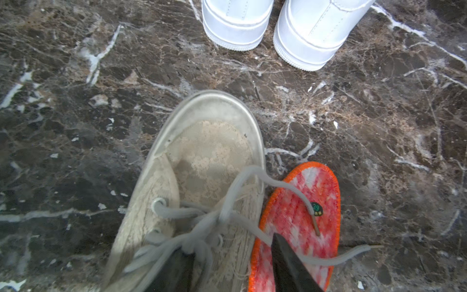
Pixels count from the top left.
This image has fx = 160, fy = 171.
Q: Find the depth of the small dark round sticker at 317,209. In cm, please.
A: 16.3 cm
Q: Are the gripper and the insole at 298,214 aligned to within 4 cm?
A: No
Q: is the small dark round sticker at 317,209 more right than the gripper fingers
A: Yes
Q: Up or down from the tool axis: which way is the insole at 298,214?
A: Down
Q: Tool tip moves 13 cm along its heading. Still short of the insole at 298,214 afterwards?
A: No
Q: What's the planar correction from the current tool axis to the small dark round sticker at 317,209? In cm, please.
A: 8.4 cm to the right, 3.4 cm down
